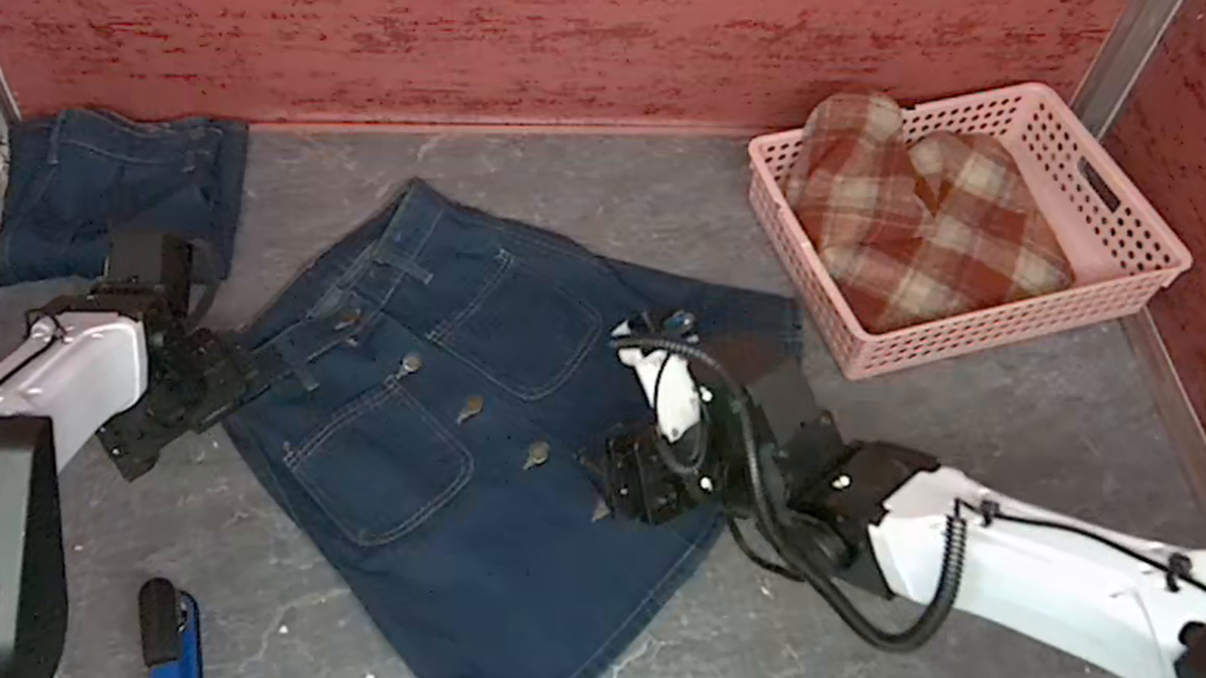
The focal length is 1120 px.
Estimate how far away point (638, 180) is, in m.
1.206
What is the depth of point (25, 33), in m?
1.176
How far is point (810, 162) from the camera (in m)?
1.116
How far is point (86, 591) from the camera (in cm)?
90.3
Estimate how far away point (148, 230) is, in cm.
80.2
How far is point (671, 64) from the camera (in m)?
1.199
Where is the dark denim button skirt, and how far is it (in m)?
(59, 160), 1.135 m
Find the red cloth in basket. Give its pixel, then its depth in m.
(877, 208), 1.070 m
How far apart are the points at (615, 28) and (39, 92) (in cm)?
63.9
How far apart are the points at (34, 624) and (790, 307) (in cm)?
74.9
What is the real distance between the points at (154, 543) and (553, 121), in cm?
62.3
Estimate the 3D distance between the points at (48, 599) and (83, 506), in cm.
46.7
